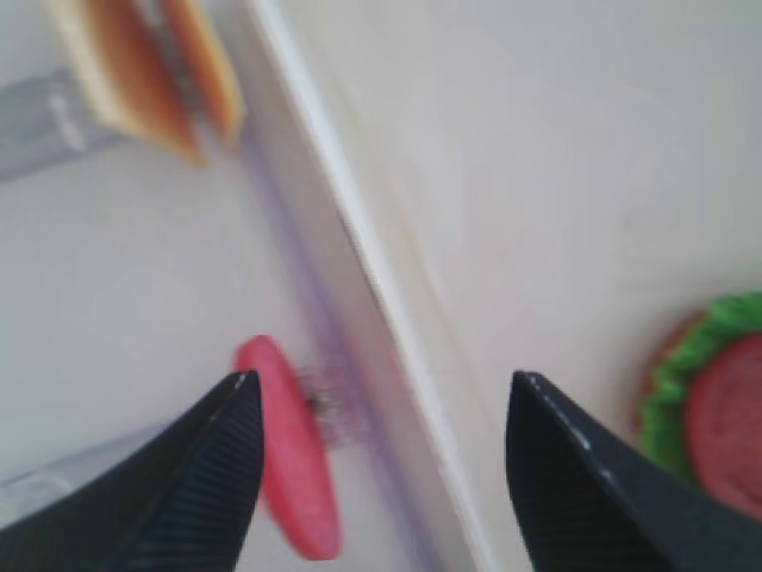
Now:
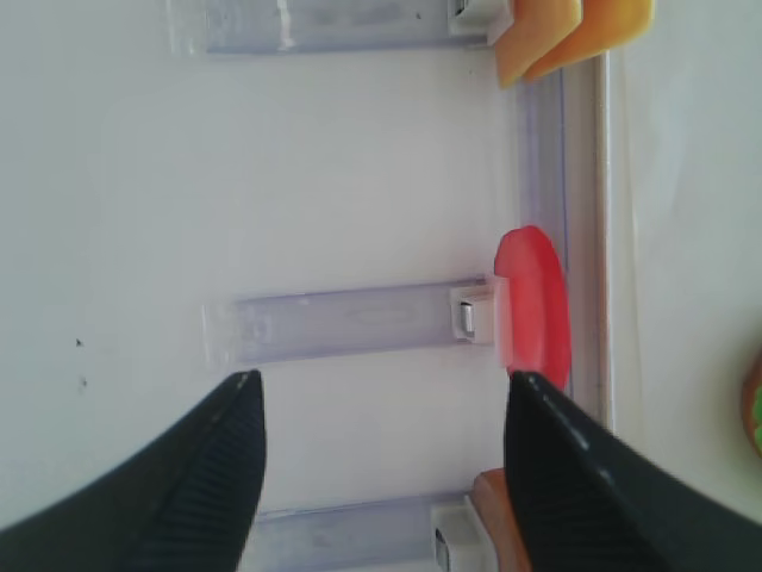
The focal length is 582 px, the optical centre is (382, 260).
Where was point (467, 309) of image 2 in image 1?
hidden
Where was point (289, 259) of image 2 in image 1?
[35, 423]
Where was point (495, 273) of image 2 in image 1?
hidden
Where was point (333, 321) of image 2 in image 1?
hidden
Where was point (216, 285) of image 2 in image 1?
out of view
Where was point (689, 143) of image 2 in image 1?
[468, 161]
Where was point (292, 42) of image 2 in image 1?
out of view
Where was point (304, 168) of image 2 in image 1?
[19, 317]
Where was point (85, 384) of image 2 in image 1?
out of view
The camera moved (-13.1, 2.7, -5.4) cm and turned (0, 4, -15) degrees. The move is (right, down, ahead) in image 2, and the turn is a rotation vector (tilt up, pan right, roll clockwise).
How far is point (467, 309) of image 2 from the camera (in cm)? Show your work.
Same point in image 1: hidden, so can't triangulate
Estimated depth ~ 27.6 cm
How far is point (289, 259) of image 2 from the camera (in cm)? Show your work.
Same point in image 1: (35, 423)
Lens distortion: small
With the camera's turn undone = (35, 423) rotated by (0, -4, 15) degrees = (-55, 325)
Shift in x = -55 - 289 = -344 px
Pixels from centre = -55 - 382 = -437 px
Depth = (focal length * move right - pixels from centre * move ahead) / shift = (582 * (-13.1) - (-437) * (-5.4)) / (-344) = (-7624.2 - 2359.8) / (-344) = -9984 / (-344) = 29.0 cm
